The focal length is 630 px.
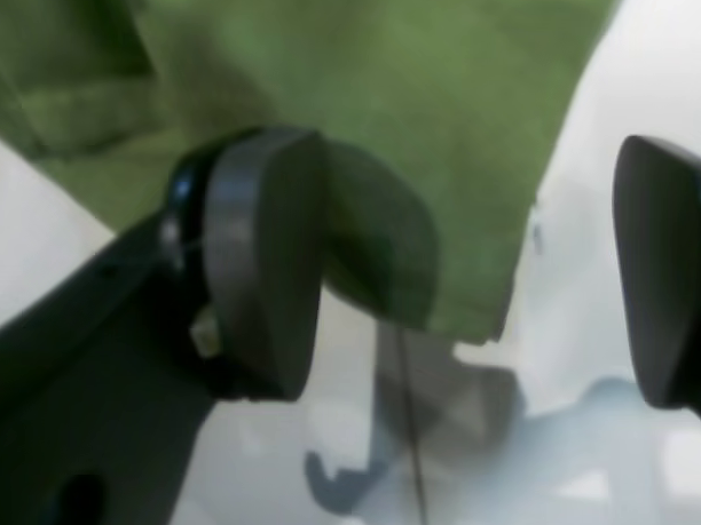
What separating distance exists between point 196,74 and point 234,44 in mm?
15

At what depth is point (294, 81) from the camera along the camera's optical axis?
17.0cm

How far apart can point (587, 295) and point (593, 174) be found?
0.103ft

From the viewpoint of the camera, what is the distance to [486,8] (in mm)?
149

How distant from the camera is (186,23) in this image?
17.4 centimetres

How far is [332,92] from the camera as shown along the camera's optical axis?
0.17 meters

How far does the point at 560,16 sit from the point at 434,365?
0.10 meters

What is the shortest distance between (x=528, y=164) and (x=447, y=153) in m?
0.02

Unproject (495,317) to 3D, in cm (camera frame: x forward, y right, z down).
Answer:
(16.4, 3.9, 1.5)

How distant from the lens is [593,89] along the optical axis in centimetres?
15.0

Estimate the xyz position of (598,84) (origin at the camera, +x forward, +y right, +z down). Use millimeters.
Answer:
(149, 63, -45)

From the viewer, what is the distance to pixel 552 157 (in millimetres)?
156

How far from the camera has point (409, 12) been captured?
0.16 meters

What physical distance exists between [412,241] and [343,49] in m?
0.05

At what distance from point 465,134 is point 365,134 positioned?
0.03 m

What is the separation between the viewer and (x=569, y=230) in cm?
15.4

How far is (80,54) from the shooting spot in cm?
19.3

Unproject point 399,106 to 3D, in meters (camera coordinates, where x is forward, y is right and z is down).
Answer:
(0.160, 0.013, -0.040)
